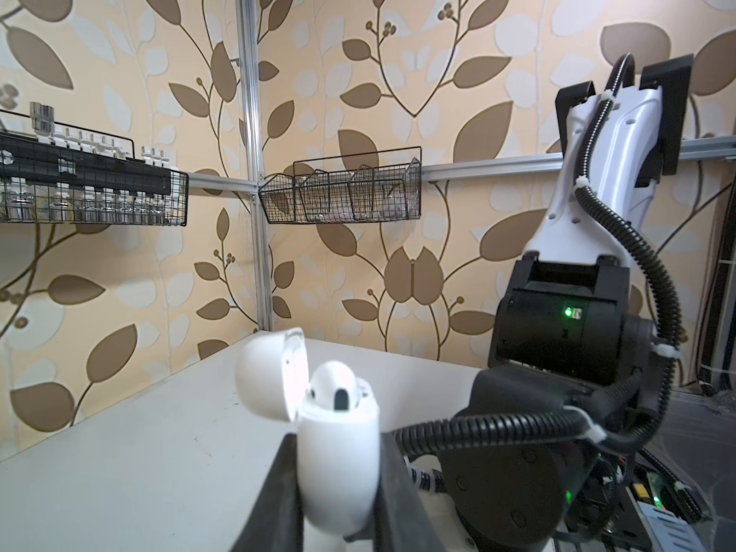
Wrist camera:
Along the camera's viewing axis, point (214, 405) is 54.6cm out.
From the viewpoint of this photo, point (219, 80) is 77.9cm away.
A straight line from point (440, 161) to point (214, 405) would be 67.5cm long.
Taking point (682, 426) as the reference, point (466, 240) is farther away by 21.3cm.
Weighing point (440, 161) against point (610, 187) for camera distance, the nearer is point (610, 187).
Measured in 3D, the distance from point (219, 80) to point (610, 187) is 88.7cm.
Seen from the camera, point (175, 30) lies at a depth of 65.6cm.
